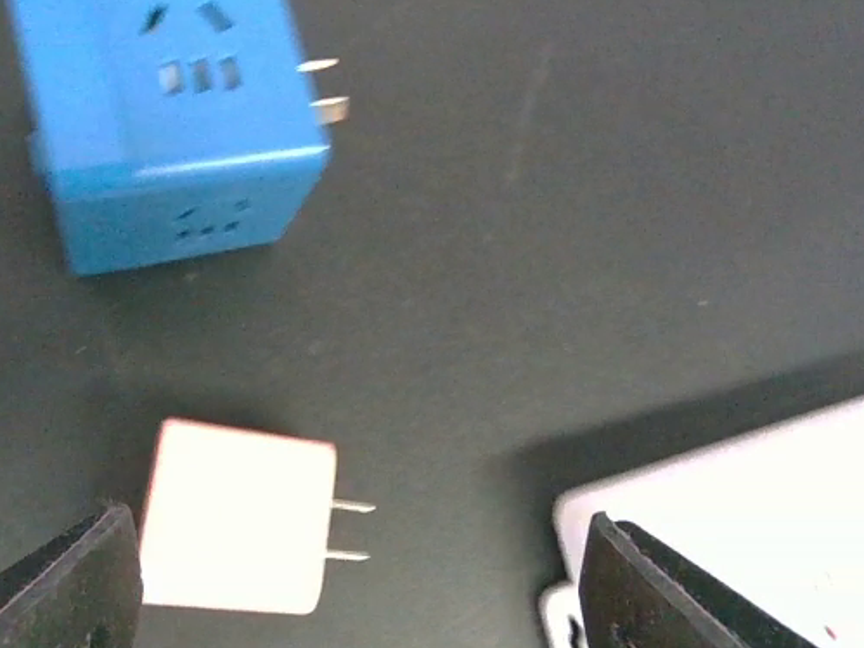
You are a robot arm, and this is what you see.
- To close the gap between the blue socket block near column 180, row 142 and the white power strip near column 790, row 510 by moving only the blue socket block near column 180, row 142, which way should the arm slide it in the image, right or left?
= right
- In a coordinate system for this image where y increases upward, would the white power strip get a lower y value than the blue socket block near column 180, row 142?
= yes
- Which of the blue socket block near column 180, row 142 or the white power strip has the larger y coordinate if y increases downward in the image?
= the white power strip
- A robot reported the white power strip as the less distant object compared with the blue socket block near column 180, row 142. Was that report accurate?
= no
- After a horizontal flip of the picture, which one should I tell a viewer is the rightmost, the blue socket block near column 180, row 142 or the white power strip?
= the blue socket block
